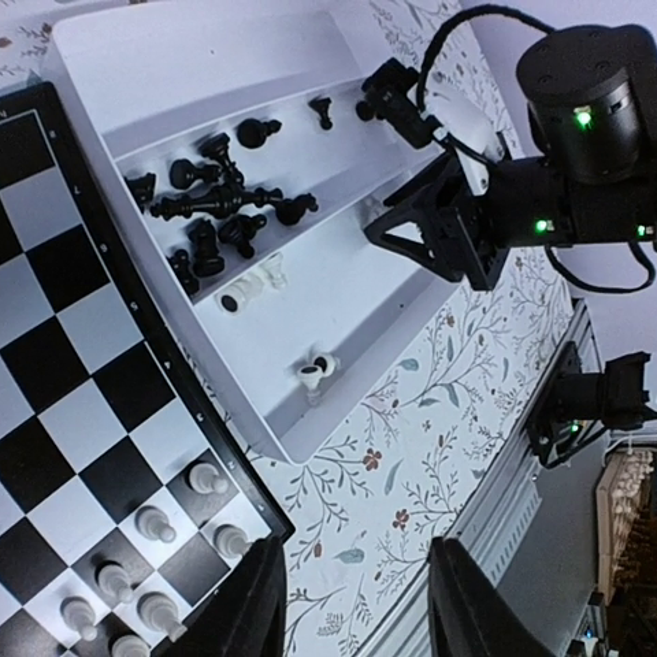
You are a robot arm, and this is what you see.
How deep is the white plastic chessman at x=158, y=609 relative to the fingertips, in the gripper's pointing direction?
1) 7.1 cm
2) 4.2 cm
2)
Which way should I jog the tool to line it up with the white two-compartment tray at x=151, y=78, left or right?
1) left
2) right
1)
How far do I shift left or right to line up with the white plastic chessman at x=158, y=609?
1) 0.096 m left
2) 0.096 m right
1)
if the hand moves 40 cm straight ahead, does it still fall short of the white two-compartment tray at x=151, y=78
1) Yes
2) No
2)
